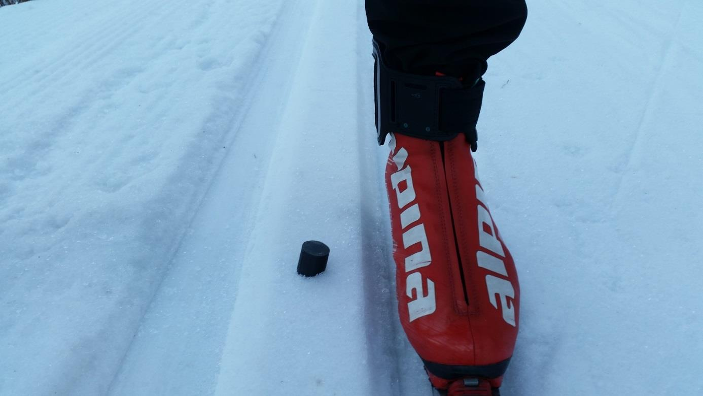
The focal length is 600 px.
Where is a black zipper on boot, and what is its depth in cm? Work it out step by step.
Location: (454, 228)
Edge pixels: (440, 141), (466, 306)
Apparent size = √((466 - 440)² + (306 - 141)²) = 167 px
Actual size ≈ 14.0 cm
Depth = focal length × actual size / apparent size = 600 × 14.0 / 167 = 50.3 cm
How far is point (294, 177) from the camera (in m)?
0.639
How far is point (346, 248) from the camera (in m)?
0.551
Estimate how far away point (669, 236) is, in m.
0.572
